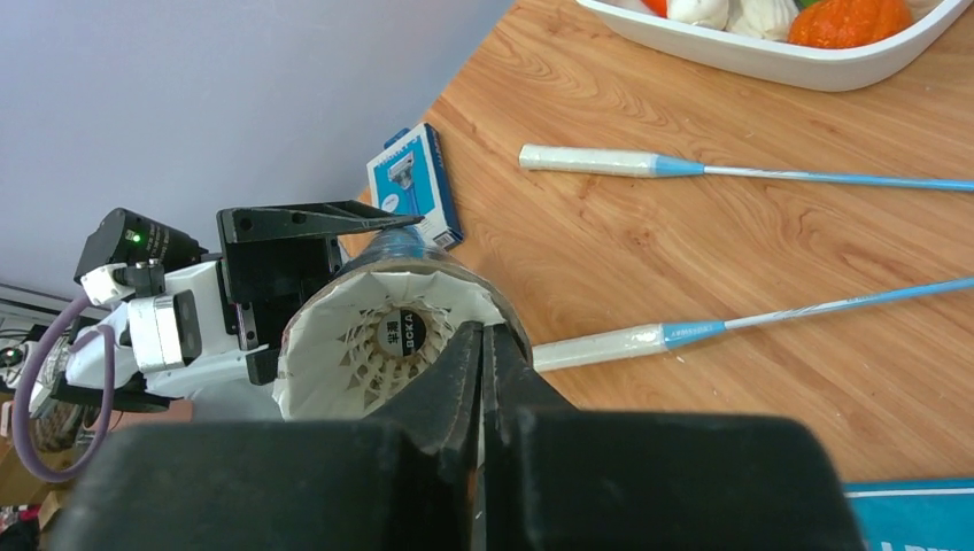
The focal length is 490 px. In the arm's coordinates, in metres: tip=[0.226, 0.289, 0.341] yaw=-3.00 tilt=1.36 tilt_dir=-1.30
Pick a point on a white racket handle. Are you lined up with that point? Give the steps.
White racket handle: at (638, 341)
Going straight down, the gripper lands at: (462, 332)
Gap right in the image ~ -0.027 m (measured in the arm's xy plane; from this camera angle, the point appears right of the landing spot)
Gap up in the image ~ 0.081 m
Image right, in the arm's axes = (cos(yaw), sin(yaw)) = (cos(-3.00), sin(-3.00)) = (-0.990, -0.141)
Image up, in the arm's axes = (-sin(yaw), cos(yaw)) = (0.141, -0.990)
Move = gap right * image right + gap up * image up = -0.027 * (-0.990, -0.141) + 0.081 * (0.141, -0.990) = (0.038, -0.076) m
New position = tip + move = (0.226, 0.289) + (0.038, -0.076) = (0.264, 0.213) m
Distance to move = sqrt(0.038**2 + (-0.076)**2) = 0.085 m
Lined up (within 0.02 m)? 0.085 >= 0.02, so no
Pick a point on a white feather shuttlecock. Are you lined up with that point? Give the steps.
White feather shuttlecock: at (330, 361)
Going straight down, the gripper lands at: (462, 332)
Gap right in the image ~ -0.026 m
Gap up in the image ~ -0.011 m
Image right, in the arm's axes = (cos(yaw), sin(yaw)) = (cos(-3.00), sin(-3.00)) = (-0.990, -0.141)
Image up, in the arm's axes = (-sin(yaw), cos(yaw)) = (0.141, -0.990)
Move = gap right * image right + gap up * image up = -0.026 * (-0.990, -0.141) + (-0.011) * (0.141, -0.990) = (0.024, 0.015) m
New position = tip + move = (0.226, 0.289) + (0.024, 0.015) = (0.250, 0.304) m
Distance to move = sqrt(0.024**2 + 0.015**2) = 0.028 m
Lined up (within 0.02 m)? 0.028 >= 0.02, so no
